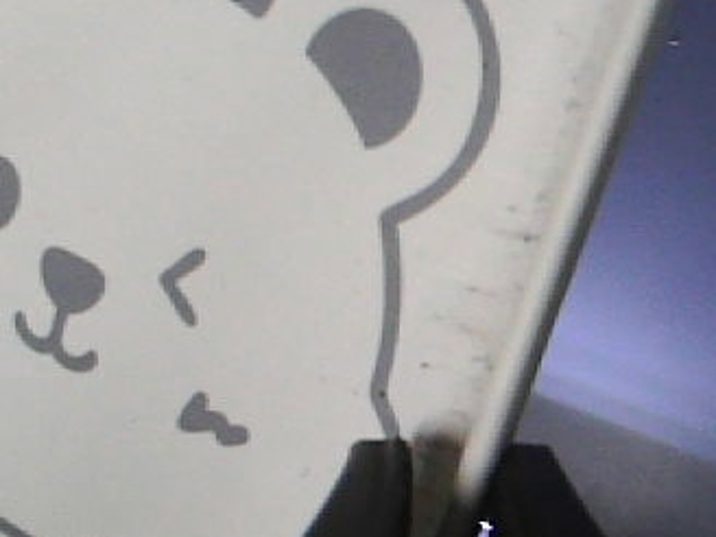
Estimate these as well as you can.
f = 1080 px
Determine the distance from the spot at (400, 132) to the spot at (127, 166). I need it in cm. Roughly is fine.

roughly 4cm

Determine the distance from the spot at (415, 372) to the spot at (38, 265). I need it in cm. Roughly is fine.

roughly 6cm

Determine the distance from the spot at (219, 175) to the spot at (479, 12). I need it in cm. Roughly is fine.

roughly 4cm

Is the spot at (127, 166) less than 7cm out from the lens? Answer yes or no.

no

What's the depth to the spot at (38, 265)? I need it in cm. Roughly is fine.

roughly 15cm

